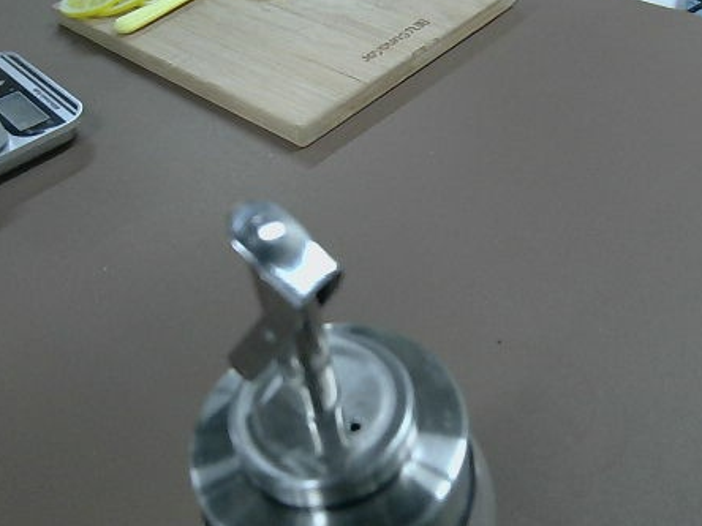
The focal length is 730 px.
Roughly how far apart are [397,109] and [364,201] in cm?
9.6

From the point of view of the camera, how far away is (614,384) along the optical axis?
0.322 m

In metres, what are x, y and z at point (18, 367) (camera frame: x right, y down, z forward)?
(-0.167, 0.052, 0.373)

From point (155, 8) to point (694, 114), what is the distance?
419 mm

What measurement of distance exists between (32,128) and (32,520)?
282 millimetres

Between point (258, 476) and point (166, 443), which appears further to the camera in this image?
point (166, 443)

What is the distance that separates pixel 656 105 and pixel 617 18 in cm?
12.0

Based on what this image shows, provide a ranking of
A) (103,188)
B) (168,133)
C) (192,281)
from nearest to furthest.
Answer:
(192,281) < (103,188) < (168,133)

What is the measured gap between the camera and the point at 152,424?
338mm

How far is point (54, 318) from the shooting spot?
0.394 metres

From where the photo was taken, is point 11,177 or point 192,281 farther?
point 11,177

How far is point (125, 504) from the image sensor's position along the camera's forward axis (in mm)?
310

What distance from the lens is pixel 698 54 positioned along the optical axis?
1.644 ft

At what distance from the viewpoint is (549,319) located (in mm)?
352

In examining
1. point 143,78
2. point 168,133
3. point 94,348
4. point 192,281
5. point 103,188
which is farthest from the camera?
point 143,78

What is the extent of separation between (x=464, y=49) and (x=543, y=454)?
339 millimetres

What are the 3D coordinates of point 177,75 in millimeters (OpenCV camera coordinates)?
(-128, -140, 544)

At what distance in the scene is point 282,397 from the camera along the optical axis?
126 mm

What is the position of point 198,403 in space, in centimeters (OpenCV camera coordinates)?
(-7.1, 6.5, 34.3)

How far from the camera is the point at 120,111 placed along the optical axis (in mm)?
537

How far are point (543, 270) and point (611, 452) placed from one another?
106 mm

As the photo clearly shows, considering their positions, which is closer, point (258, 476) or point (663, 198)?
point (258, 476)

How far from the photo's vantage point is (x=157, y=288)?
0.402m
